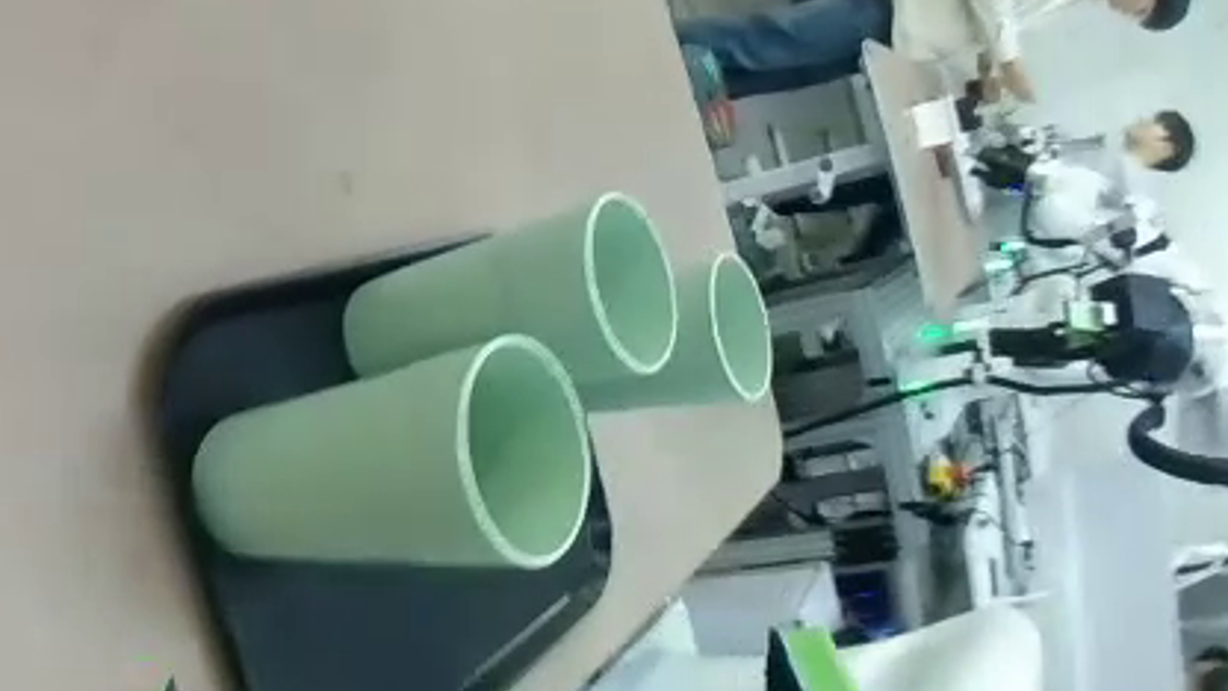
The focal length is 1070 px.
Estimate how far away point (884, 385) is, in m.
2.450
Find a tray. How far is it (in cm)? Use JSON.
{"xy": [364, 665], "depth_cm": 51.5}
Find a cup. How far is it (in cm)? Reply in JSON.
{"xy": [450, 459], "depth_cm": 36.6}
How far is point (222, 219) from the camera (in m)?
0.504
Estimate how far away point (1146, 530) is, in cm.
215.8
